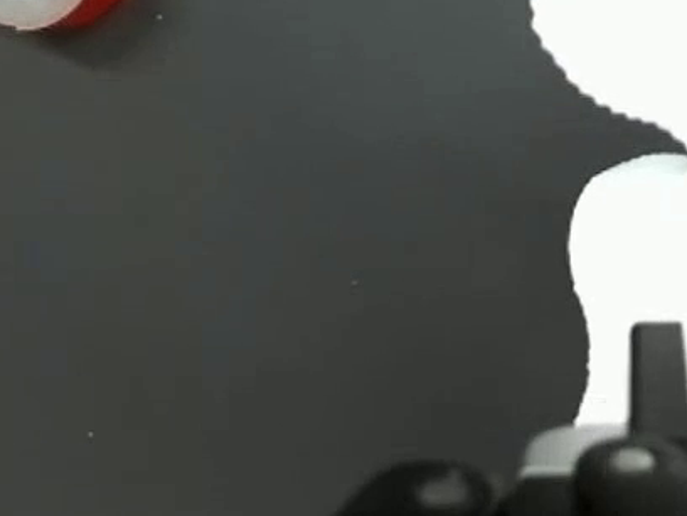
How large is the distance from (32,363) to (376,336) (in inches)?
4.80

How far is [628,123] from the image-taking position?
386mm

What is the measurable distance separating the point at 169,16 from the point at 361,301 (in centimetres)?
11.0

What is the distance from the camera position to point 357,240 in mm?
422

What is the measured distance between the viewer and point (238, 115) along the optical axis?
1.391ft

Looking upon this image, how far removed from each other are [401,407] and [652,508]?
0.318 metres

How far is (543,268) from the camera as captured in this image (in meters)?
0.405

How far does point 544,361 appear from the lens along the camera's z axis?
41.1 centimetres

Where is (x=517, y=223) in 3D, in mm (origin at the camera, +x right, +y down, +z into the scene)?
(57, -11, 404)

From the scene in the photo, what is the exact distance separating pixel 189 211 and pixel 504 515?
32.4 centimetres

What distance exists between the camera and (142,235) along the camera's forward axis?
0.443 metres

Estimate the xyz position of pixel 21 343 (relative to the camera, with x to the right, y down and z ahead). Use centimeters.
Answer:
(-10.7, 2.9, 46.5)

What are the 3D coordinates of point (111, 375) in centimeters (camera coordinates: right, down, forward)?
(-7.7, 4.1, 45.8)

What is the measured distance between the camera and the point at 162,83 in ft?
1.407

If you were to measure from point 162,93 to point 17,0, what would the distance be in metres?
0.050

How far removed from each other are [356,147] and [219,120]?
4.6 cm

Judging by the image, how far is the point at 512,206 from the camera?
1.324ft

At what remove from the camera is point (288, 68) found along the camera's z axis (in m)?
0.416
